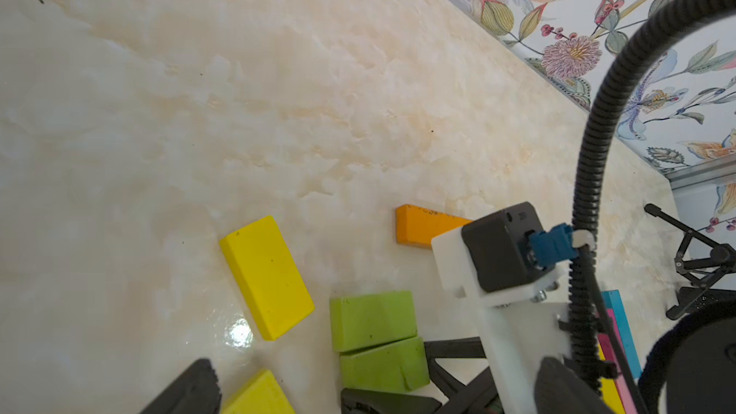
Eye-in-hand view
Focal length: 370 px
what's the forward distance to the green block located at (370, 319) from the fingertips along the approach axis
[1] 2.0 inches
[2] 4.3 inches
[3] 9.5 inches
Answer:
2
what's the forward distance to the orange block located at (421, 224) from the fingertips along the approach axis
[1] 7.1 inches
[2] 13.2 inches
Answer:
1
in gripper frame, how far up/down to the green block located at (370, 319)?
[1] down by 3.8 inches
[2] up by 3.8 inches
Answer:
1
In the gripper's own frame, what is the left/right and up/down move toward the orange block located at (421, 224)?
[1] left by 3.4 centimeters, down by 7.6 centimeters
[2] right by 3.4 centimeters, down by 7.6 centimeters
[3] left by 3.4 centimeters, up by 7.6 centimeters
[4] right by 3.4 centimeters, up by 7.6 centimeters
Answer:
2
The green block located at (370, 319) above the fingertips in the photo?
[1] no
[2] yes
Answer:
2
